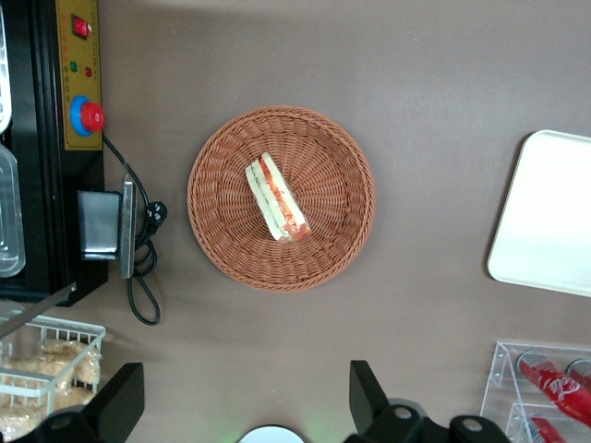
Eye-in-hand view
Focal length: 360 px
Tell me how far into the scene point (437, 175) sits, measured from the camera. about 60.2 centimetres
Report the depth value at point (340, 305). about 64.8 centimetres
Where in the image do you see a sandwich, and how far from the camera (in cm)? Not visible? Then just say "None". (278, 197), 51.2 centimetres
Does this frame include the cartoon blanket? no
